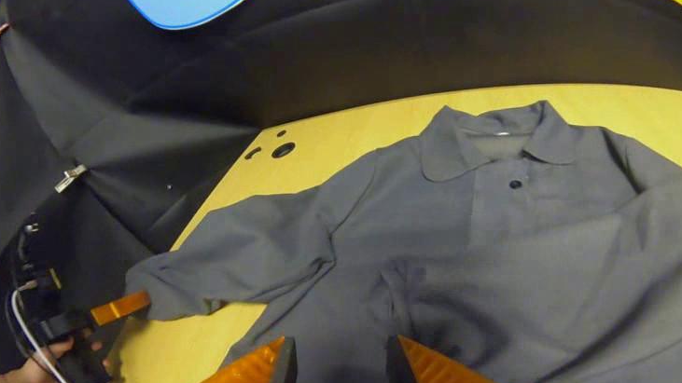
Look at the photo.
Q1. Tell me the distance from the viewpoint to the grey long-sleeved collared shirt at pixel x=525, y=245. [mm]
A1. 237

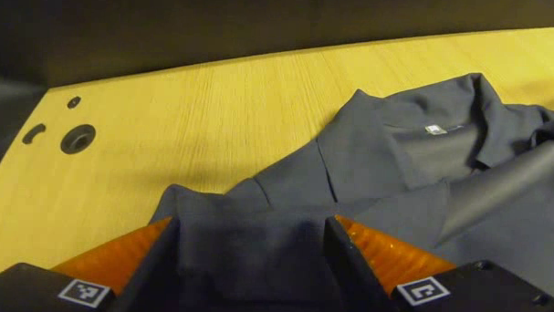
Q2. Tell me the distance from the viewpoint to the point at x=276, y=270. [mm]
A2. 186

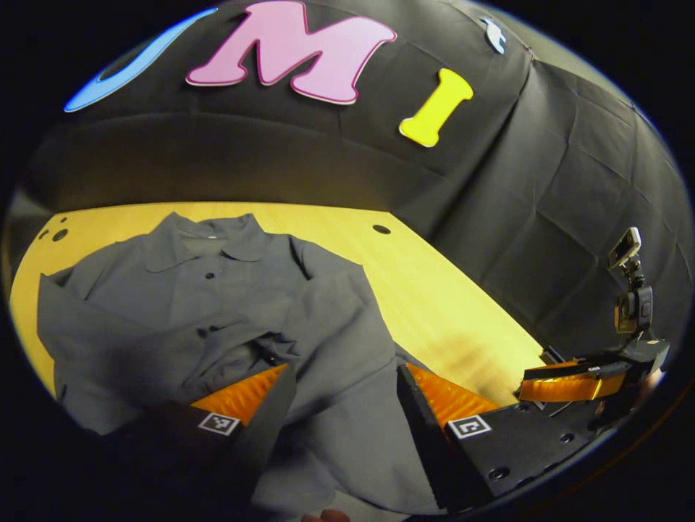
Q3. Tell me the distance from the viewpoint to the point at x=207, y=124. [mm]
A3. 315

